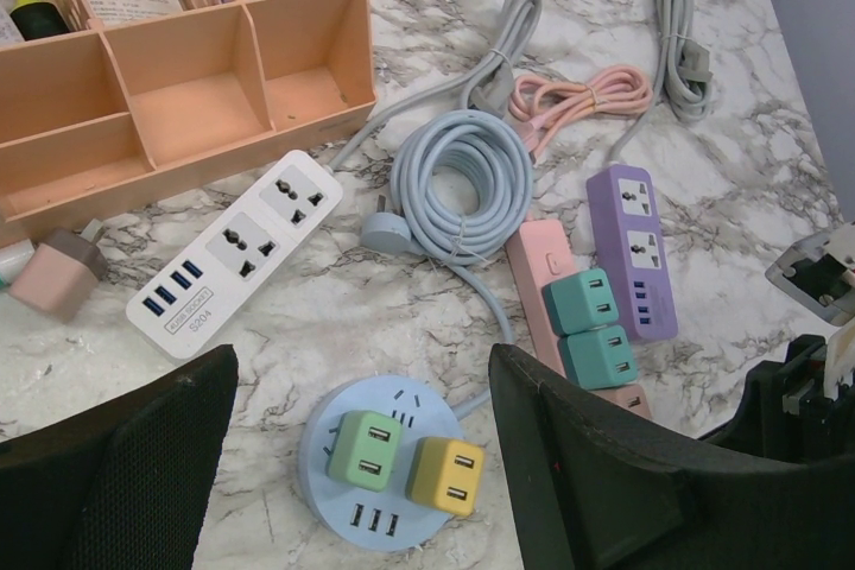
Question: I need the actual distance from the yellow plug located at (448, 463) to the white power strip located at (185, 303), not the on-screen one. In cm, please.
Answer: 17.9 centimetres

Question: Tell me how far into the scene the white power strip located at (185, 303) sits, measured from the camera. In cm, please.
Answer: 30.3 centimetres

Question: What's the yellow plug's width in cm?
Answer: 4.1 centimetres

Question: What's the span of the white power strip located at (185, 303) along its longest direction in cm?
Answer: 15.8 centimetres

Question: Teleop here, how wide is the white power strip located at (185, 303) so I can set the jaws in cm?
Answer: 4.8 centimetres

